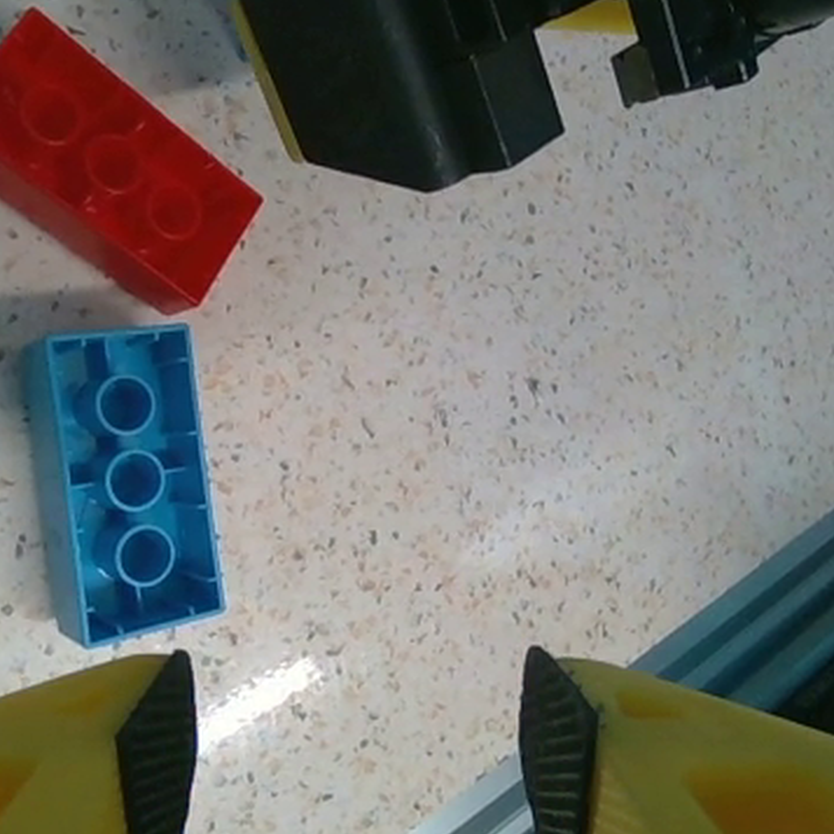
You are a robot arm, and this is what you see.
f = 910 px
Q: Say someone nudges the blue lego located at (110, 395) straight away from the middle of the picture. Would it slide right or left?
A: left
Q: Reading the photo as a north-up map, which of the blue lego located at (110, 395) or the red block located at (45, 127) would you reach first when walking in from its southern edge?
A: the blue lego
